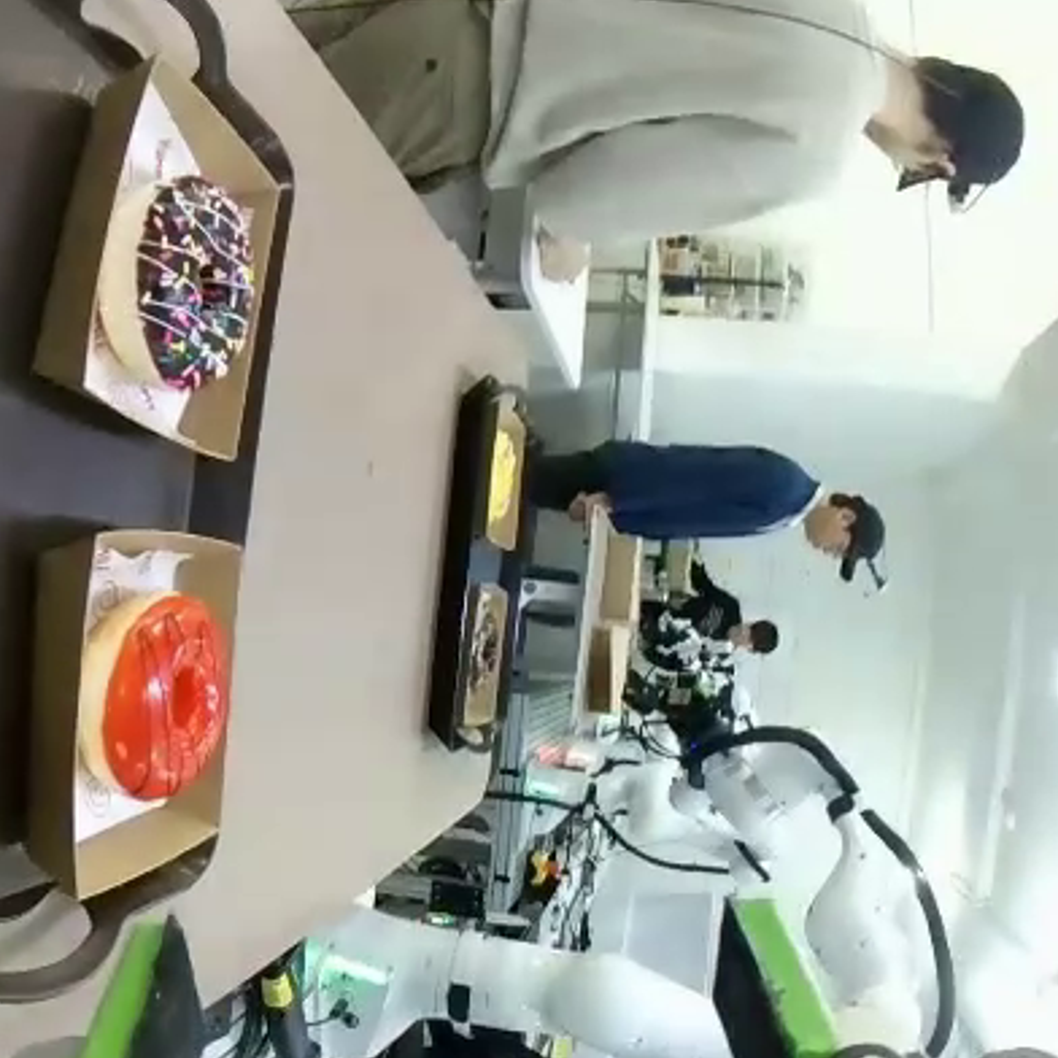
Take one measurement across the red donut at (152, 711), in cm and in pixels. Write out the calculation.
Real size ≈ 8.9 cm
Edge pixels: (145, 800), (161, 595)
Size in pixels = sqrt((161 - 145)^2 + (800 - 595)^2) = 206 px
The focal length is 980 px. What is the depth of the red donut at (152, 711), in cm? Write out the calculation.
Distance = focal length * real size / size in pixels = 980 * 8.9 / 206 = 42.3 cm
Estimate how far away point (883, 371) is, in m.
4.051
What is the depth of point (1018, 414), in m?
3.850
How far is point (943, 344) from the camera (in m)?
4.025
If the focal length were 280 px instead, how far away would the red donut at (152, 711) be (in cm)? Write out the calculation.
Distance = focal length * real size / size in pixels = 280 * 8.9 / 206 = 12.1 cm
